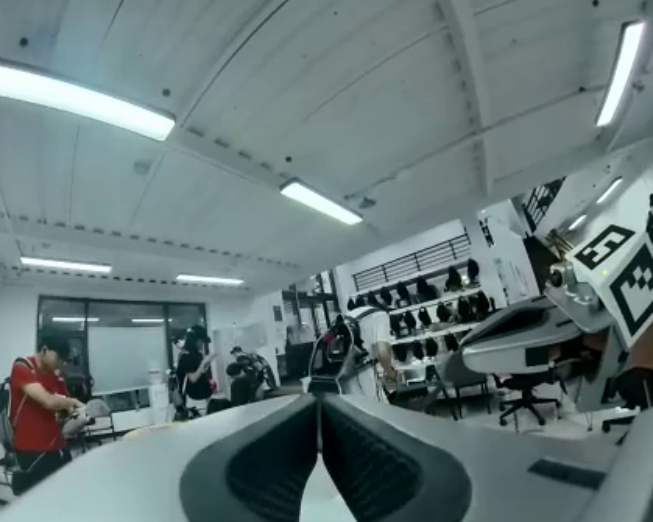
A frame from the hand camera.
proximity winner the point at (487, 167) vs the point at (127, 125):
The point at (127, 125)
nearer of the point at (127, 122) and the point at (103, 211):
The point at (127, 122)
the point at (236, 395) distance from lens:
199 centimeters
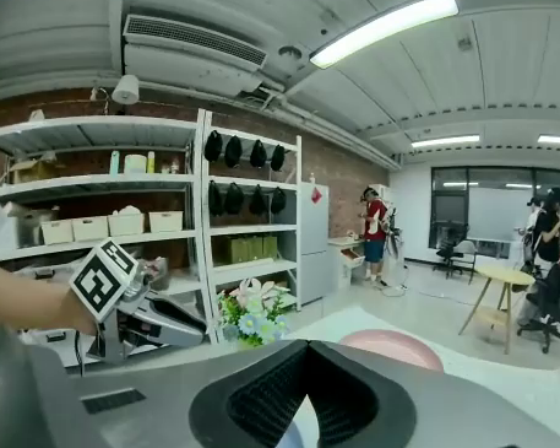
proximity winner the point at (342, 330) vs the point at (335, 269):
The point at (342, 330)
nearer of the point at (184, 209) and the point at (332, 147):
The point at (184, 209)
the point at (314, 281) distance from lens:
227 centimeters
